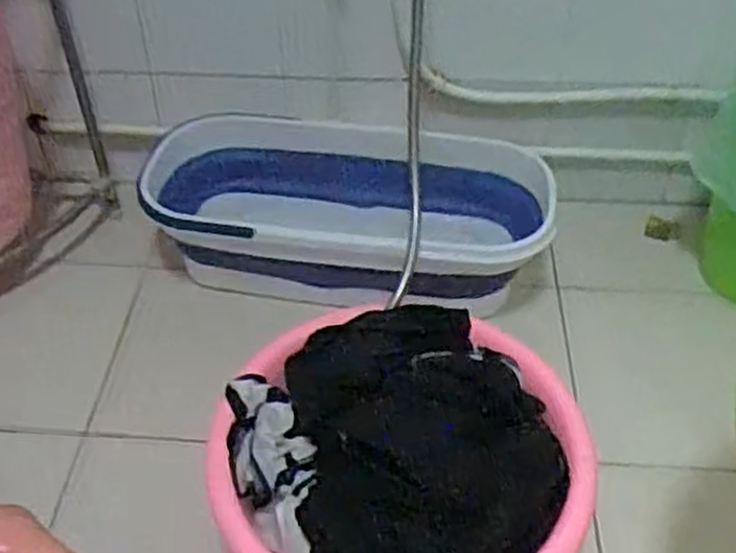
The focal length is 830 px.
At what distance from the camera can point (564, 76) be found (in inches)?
47.98

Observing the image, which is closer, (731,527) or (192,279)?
(731,527)

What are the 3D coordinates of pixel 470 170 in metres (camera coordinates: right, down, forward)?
(0.151, -0.155, 1.222)

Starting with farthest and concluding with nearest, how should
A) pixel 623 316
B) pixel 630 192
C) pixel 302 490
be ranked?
pixel 630 192 → pixel 623 316 → pixel 302 490

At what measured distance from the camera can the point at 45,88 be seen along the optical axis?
4.366 ft

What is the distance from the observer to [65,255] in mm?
1198

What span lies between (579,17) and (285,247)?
50.7cm

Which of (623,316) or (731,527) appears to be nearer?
(731,527)

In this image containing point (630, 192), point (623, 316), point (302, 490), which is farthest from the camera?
point (630, 192)

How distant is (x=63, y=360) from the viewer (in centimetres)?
121.7

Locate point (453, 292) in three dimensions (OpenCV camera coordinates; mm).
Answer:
(113, 21, 1109)

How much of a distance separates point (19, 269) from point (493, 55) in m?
0.740

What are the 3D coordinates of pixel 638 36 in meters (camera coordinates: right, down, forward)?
(0.376, -0.334, 1.160)

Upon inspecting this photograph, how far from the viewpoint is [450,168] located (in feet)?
3.998

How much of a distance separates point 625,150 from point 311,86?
0.498 meters

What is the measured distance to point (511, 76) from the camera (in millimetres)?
1219

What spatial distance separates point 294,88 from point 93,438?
61.8 cm

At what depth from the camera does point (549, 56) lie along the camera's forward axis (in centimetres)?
119.9

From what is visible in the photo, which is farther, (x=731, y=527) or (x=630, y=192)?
(x=630, y=192)

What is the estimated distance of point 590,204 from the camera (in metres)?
1.351

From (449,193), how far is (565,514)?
561 mm

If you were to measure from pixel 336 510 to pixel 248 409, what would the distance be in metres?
0.153

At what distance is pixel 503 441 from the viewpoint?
825 millimetres
